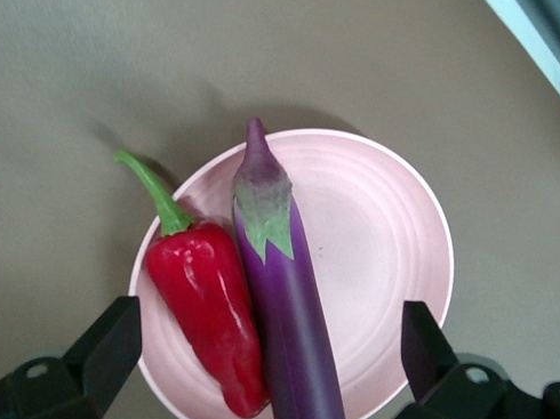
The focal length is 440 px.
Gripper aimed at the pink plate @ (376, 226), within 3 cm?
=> No.
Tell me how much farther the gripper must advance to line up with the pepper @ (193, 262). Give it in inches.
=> Approx. 2.0 in.
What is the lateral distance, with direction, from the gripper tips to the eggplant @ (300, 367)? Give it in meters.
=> My estimate is 0.010 m to the right.
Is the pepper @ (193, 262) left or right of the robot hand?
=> Left, judging by the image.
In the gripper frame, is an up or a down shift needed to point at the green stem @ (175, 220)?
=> Go up.
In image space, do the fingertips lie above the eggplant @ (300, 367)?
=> Yes.
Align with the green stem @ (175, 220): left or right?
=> It's left for the green stem @ (175, 220).
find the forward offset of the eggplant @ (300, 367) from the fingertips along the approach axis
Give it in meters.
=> Still 0.061 m.
